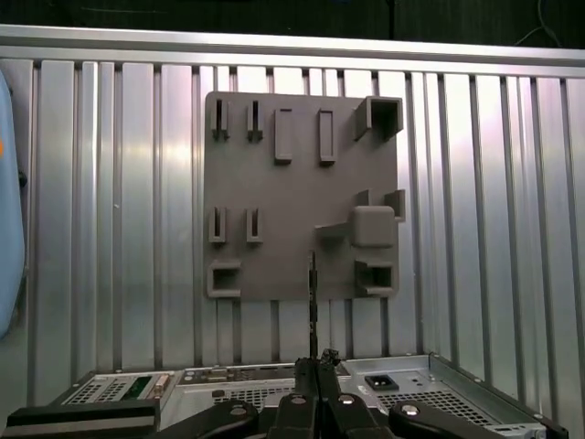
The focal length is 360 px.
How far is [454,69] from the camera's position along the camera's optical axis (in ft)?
1.371

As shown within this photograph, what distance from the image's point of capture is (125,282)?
1.193 ft

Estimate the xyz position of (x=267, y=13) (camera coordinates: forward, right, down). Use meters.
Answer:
(1.221, -0.081, -0.717)

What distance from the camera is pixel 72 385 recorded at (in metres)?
0.350

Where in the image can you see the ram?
[313, 302]

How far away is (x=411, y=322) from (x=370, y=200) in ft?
0.489

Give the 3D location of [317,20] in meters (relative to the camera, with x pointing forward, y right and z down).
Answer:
(1.242, 0.091, -0.704)

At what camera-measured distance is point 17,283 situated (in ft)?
1.057

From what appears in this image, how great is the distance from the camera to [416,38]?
4.253ft

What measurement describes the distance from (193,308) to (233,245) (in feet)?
0.251

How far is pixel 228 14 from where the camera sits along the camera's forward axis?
120.3 cm

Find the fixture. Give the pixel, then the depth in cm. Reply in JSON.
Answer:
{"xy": [292, 183], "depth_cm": 38.1}

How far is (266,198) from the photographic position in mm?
377

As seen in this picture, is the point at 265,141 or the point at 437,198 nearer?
the point at 265,141

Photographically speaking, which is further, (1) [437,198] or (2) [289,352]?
(1) [437,198]

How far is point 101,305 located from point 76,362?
0.059m

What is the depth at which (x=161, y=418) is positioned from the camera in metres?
0.257

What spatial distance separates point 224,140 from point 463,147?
270 mm

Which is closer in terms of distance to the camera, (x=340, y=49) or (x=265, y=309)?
(x=265, y=309)
